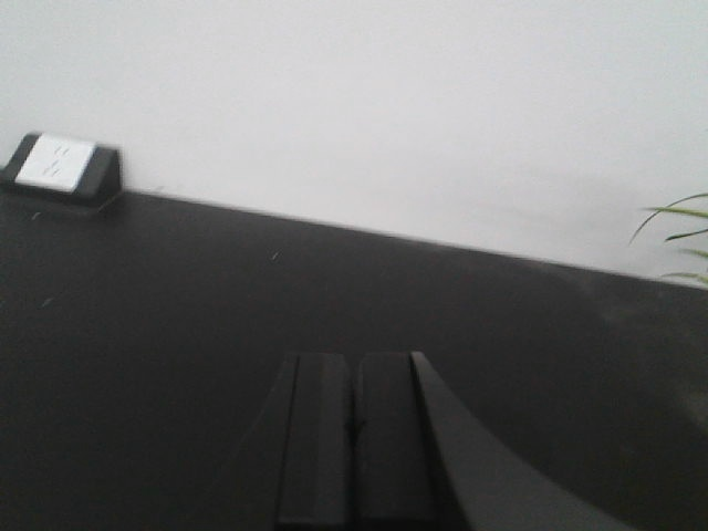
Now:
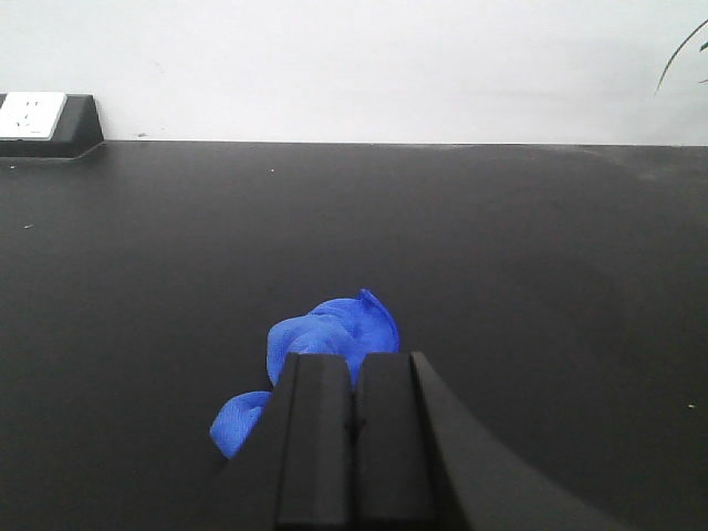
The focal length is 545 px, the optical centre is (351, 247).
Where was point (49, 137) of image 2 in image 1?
[73, 189]
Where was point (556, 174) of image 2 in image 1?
[529, 299]
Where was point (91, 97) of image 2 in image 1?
[118, 150]
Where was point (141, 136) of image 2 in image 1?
[158, 189]
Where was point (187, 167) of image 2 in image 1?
[197, 238]
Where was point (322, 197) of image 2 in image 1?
[316, 297]
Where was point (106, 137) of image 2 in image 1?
[125, 187]
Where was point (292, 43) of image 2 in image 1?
[311, 137]
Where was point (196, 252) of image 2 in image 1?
[196, 352]
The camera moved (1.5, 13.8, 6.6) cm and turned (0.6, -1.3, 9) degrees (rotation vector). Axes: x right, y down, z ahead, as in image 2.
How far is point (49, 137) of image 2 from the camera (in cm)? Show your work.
Same point in image 1: (73, 189)
Lens distortion: small
Without the rotation = (73, 189) rotated by (-0.6, 1.3, -9) degrees = (83, 238)
Shift in y = 238 - 137 = 101 px
Pixels from centre = 238 - 247 = -9 px
Depth = (focal length * move down - pixels from centre * move ahead) / shift = (545 * 13.8 - (-9) * 6.6) / 101 = (7521 - (-59.4)) / 101 = 7580.4 / 101 = 75.1 cm
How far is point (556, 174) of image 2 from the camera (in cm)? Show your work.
Same point in image 1: (529, 299)
Lens distortion: small
Without the rotation = (529, 299) rotated by (-0.6, 1.3, -9) degrees = (549, 275)
Shift in y = 275 - 174 = 101 px
Pixels from centre = 275 - 247 = 28 px
Depth = (focal length * move down - pixels from centre * move ahead) / shift = (545 * 13.8 - 28 * 6.6) / 101 = (7521 - 184.8) / 101 = 7336.2 / 101 = 72.6 cm
